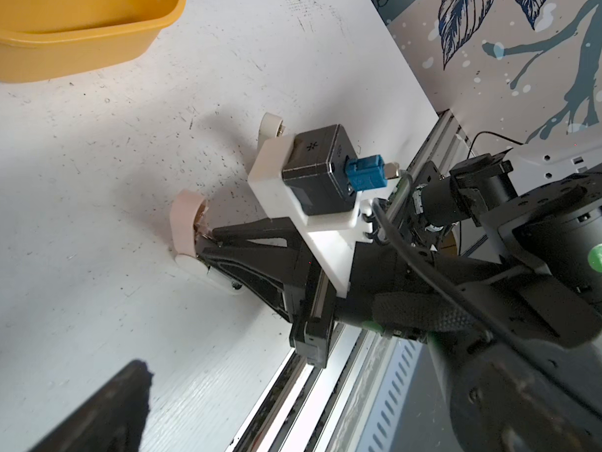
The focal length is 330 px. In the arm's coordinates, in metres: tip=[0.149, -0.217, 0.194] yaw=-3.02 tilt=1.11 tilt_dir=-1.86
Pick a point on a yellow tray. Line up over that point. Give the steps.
Yellow tray: pixel (13, 19)
Going straight down, the gripper lands at: (132, 378)
Error right in the picture ~ -0.131 m
Error up in the picture ~ 0.211 m
Picture right, in the arm's axes = (cos(yaw), sin(yaw)) = (cos(-3.02), sin(-3.02)) = (-0.993, -0.121)
Picture up, in the arm's axes = (-sin(yaw), cos(yaw)) = (0.121, -0.993)
Move = error right * picture right + error up * picture up = -0.131 * (-0.993, -0.121) + 0.211 * (0.121, -0.993) = (0.156, -0.194) m
Goal = tip + move = (0.149, -0.217) + (0.156, -0.194) = (0.305, -0.411) m
Length of the move = sqrt(0.156**2 + (-0.194)**2) = 0.249 m
Already lined up (within 0.02 m)? 0.249 >= 0.02, so no
